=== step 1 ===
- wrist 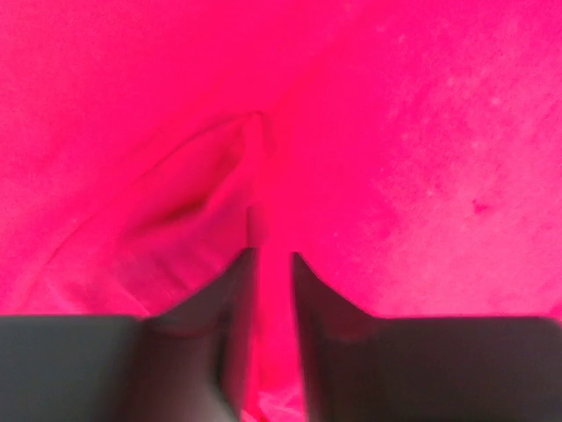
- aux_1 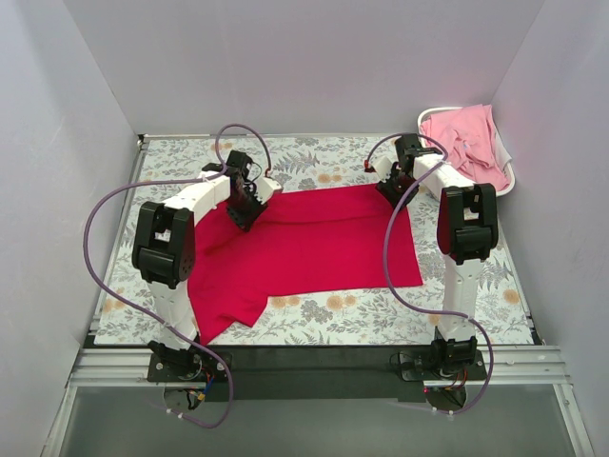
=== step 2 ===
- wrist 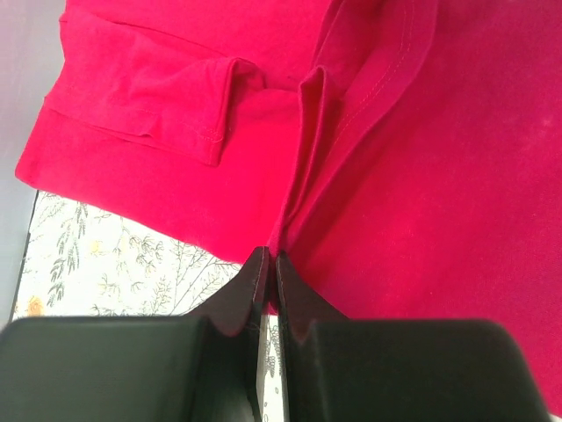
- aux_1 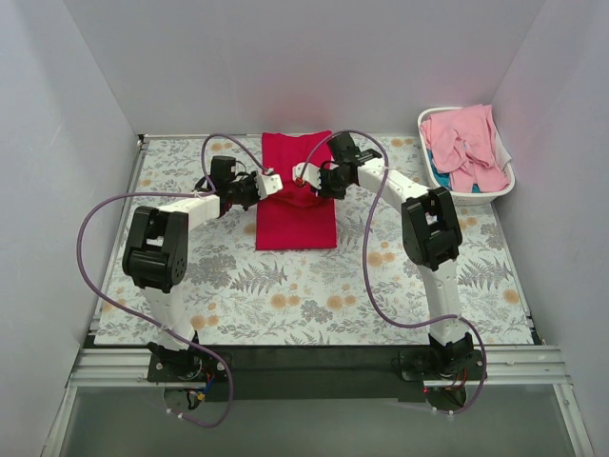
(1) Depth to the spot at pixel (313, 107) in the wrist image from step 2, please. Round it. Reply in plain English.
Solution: The z-distance from the camera to the spot at pixel (313, 107) in the wrist image from step 2 is 17 centimeters.
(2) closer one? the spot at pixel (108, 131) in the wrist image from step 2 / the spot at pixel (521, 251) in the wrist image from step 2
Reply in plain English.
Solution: Of the spot at pixel (108, 131) in the wrist image from step 2 and the spot at pixel (521, 251) in the wrist image from step 2, nearest the camera position is the spot at pixel (521, 251) in the wrist image from step 2.
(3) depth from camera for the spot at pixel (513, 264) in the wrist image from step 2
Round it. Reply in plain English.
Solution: The camera's distance to the spot at pixel (513, 264) in the wrist image from step 2 comes out to 15 centimeters.
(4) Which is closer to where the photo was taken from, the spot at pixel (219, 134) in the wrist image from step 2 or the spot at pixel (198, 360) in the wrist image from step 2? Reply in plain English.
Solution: Out of the spot at pixel (219, 134) in the wrist image from step 2 and the spot at pixel (198, 360) in the wrist image from step 2, closest to the camera is the spot at pixel (198, 360) in the wrist image from step 2.
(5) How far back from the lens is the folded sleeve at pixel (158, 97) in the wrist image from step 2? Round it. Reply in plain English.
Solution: By my estimate, the folded sleeve at pixel (158, 97) in the wrist image from step 2 is 25 centimeters from the camera.
